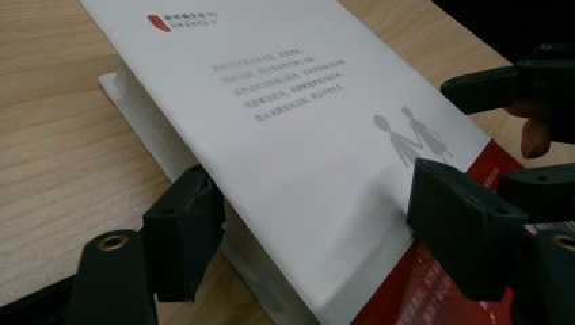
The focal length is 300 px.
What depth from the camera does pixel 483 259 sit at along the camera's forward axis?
0.06 m

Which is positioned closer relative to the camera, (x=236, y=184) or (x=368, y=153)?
(x=236, y=184)

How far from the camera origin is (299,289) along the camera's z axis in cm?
7.1

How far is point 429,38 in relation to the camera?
1.030 ft

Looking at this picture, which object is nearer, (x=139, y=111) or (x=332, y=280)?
(x=332, y=280)

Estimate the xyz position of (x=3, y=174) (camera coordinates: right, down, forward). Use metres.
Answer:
(-0.099, 0.004, 0.101)

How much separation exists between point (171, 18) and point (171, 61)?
22 mm

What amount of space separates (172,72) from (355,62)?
9.3cm

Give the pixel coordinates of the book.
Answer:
(305,127)

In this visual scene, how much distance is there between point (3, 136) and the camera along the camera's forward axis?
0.11 metres

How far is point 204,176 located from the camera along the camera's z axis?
0.256 feet

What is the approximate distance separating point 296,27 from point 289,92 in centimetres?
5.5

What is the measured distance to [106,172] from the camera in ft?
0.37

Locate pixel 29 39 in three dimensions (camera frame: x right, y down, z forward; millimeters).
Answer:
(-120, -57, 135)

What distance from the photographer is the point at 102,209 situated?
0.348ft

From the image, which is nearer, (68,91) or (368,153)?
(368,153)

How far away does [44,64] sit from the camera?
0.430 ft

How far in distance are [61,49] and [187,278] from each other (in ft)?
0.45
